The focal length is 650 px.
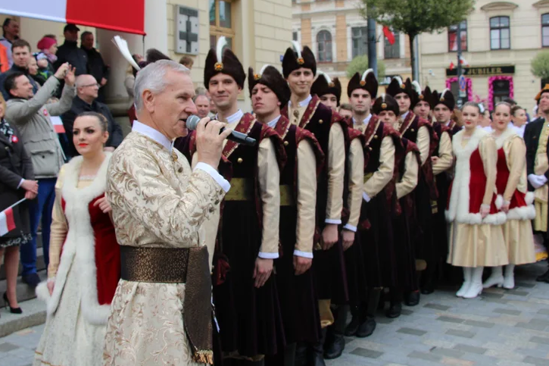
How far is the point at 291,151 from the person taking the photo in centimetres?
445

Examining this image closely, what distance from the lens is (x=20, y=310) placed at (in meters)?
6.10

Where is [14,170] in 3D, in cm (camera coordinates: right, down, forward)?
(-247, -11, 611)

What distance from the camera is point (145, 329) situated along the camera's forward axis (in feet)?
8.54

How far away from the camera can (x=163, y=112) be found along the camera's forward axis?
262 cm

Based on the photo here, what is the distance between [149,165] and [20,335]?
400 centimetres

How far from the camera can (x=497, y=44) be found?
4198cm

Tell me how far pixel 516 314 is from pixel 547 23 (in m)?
39.4

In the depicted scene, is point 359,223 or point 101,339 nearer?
point 101,339

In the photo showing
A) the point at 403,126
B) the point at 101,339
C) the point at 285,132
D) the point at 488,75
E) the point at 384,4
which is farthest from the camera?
the point at 488,75

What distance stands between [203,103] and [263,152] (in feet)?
7.64

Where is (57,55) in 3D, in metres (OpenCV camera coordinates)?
(-3.12, -1.83, 9.21)

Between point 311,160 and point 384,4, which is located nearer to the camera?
point 311,160

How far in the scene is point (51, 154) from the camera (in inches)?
263

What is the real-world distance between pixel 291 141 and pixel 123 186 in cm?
205

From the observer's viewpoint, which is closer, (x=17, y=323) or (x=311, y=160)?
(x=311, y=160)

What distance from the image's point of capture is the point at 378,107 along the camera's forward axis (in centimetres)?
714

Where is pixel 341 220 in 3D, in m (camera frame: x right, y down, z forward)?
(0.54, 0.30, 5.37)

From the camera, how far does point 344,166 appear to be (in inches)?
206

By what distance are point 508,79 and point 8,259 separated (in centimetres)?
4003

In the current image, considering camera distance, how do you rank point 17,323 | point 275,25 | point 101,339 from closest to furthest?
1. point 101,339
2. point 17,323
3. point 275,25

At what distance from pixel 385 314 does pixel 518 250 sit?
6.48 ft

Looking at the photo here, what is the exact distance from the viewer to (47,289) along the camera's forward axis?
397 cm
